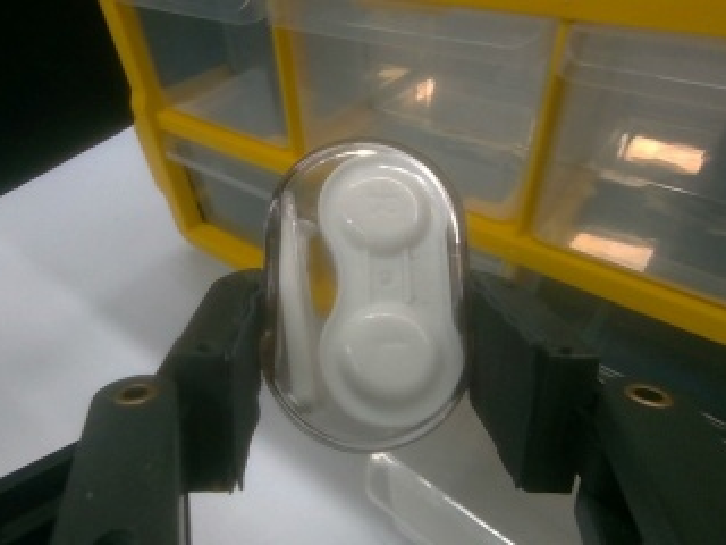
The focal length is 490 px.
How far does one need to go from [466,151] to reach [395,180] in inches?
5.04

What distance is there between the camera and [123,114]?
53.6 cm

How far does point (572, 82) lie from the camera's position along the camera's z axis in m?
0.154

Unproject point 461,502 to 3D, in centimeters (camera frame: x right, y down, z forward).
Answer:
(4.8, 11.4, 24.8)

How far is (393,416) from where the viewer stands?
0.078 m

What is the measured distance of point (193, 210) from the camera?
0.368 metres

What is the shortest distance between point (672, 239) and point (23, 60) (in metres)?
0.532

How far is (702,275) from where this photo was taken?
0.176 meters

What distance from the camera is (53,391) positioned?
0.982ft

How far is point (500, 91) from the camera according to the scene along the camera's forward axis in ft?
0.596

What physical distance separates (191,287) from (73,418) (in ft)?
0.390

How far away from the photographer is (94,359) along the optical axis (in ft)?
1.038

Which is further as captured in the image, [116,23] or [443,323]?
[116,23]

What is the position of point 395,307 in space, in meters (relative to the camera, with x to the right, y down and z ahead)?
(0.005, 0.006, 0.080)

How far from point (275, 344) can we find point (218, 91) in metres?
0.231

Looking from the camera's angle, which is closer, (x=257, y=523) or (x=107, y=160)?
(x=257, y=523)

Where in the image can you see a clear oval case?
(366, 298)

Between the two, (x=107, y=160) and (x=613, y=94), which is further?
(x=107, y=160)
